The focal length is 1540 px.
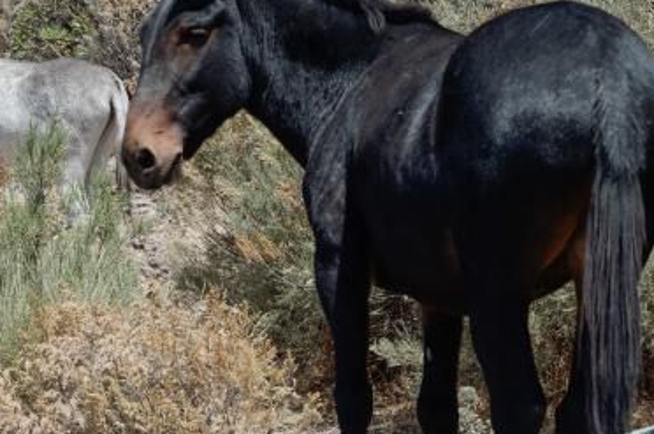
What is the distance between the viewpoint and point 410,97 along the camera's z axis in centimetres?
463

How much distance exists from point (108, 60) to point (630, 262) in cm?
933

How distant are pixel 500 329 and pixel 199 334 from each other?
1988mm

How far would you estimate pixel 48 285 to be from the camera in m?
6.87

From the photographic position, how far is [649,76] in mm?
4100

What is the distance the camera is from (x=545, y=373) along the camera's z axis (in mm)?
7062

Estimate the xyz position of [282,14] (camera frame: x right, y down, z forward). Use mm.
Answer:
(-154, -693, 5258)

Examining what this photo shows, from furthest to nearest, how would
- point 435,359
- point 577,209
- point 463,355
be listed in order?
point 463,355 > point 435,359 > point 577,209

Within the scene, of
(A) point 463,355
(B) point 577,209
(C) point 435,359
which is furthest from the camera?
(A) point 463,355

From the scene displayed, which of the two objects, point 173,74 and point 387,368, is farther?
point 387,368

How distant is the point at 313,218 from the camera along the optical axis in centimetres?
488

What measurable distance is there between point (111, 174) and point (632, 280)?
7.07 metres

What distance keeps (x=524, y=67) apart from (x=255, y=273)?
14.4ft

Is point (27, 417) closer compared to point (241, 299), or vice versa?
point (27, 417)

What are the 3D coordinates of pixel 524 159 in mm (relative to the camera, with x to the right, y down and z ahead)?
(516, -151, 4013)

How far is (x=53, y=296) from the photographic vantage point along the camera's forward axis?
22.2ft

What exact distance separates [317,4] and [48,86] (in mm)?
5333

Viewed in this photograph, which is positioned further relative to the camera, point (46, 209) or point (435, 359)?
point (46, 209)

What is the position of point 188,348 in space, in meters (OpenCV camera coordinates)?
(-0.52, 0.50, 5.82)

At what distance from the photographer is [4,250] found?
7.24 metres

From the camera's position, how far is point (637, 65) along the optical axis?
4096 mm

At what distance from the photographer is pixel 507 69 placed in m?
4.15

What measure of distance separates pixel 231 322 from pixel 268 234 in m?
2.12
